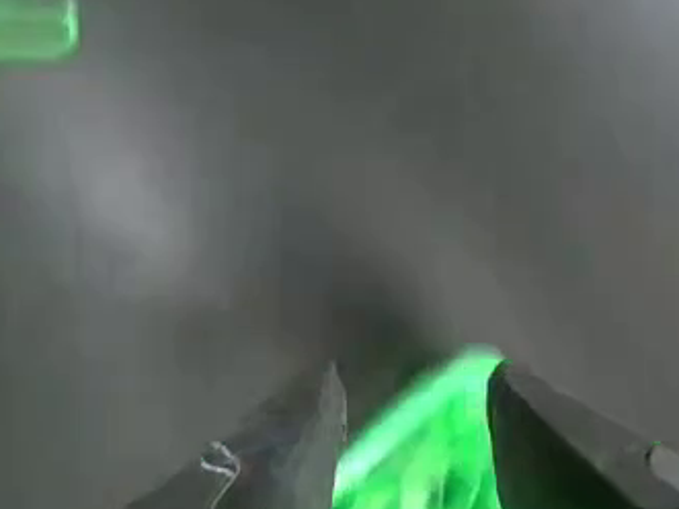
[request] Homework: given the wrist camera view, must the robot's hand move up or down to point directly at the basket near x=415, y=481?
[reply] down
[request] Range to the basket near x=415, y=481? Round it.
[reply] 24 centimeters
